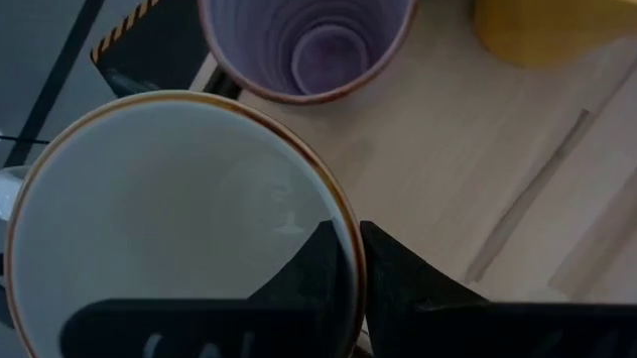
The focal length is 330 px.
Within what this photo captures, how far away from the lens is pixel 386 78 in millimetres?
217

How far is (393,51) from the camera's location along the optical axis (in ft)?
0.39

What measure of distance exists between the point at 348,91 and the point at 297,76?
10.4cm

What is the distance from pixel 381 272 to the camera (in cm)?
7.5

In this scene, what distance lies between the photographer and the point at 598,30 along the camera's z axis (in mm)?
129

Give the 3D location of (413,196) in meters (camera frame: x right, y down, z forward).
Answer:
(0.064, 0.011, 0.217)

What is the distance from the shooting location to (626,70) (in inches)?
9.20

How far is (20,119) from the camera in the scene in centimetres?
114.1

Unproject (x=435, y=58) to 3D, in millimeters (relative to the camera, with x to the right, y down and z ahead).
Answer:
(76, -78, 212)

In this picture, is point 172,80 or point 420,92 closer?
point 420,92

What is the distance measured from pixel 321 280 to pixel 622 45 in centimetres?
29.9

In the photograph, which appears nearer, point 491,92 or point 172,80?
point 491,92

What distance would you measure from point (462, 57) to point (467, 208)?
97 mm

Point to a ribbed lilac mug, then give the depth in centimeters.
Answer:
(303,43), 21.7 centimeters

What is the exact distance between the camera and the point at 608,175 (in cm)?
23.9

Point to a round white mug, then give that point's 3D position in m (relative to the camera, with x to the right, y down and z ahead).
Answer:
[169,240], at (-0.056, 0.023, 0.122)

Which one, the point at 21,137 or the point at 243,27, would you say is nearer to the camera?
the point at 243,27

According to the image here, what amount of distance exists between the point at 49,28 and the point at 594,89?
148.9 centimetres

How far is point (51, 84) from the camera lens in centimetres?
111.9
